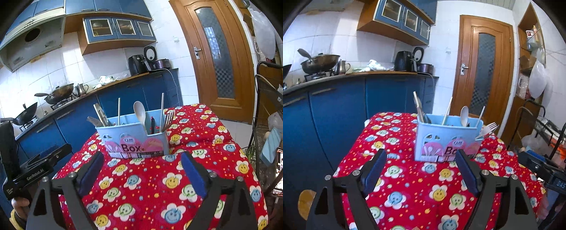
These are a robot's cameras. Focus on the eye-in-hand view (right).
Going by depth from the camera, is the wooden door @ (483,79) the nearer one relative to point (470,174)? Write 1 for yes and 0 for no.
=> 0
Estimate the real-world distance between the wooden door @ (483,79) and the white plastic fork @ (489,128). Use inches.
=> 53.8 inches
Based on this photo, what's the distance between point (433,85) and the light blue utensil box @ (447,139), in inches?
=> 56.7 inches
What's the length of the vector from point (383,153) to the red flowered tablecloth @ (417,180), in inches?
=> 5.7 inches
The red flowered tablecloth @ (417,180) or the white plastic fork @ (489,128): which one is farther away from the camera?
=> the white plastic fork
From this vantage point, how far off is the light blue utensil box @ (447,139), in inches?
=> 9.8 inches
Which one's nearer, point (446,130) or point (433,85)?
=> point (446,130)
